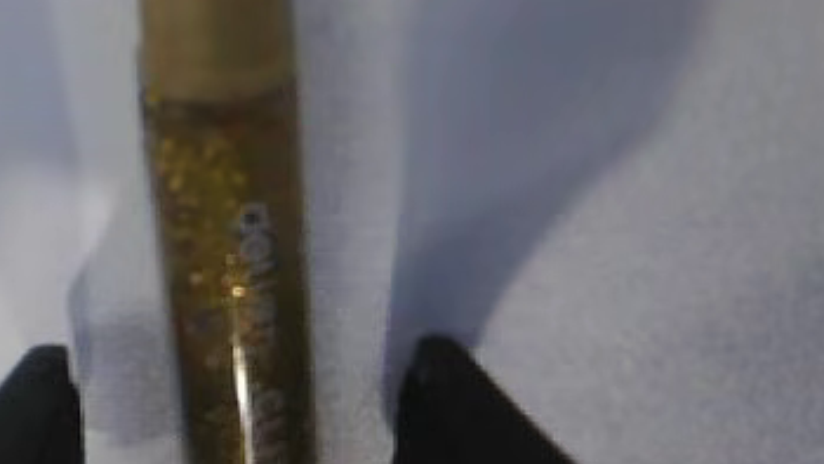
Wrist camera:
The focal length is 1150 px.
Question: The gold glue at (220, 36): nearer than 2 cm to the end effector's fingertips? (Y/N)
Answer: N

